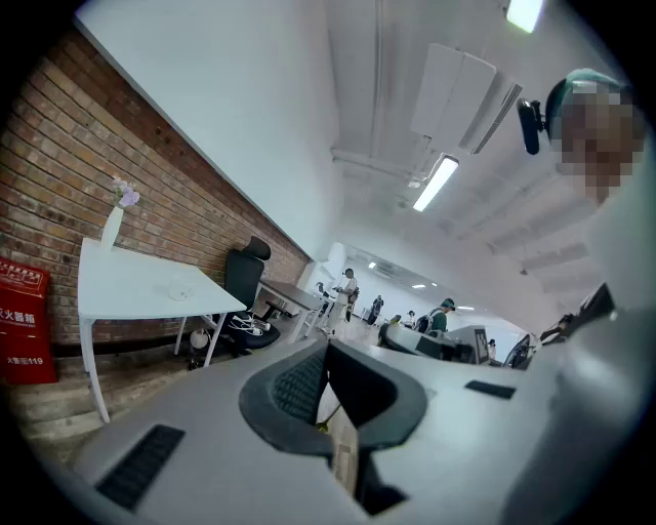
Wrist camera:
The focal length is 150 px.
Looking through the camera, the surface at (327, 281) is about 210 inches away.
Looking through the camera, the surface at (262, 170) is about 41 inches away.
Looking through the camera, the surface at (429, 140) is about 45 inches away.
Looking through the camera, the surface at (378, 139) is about 68 inches away.
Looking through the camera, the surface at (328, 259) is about 140 inches away.
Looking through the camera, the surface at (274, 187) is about 49 inches away.
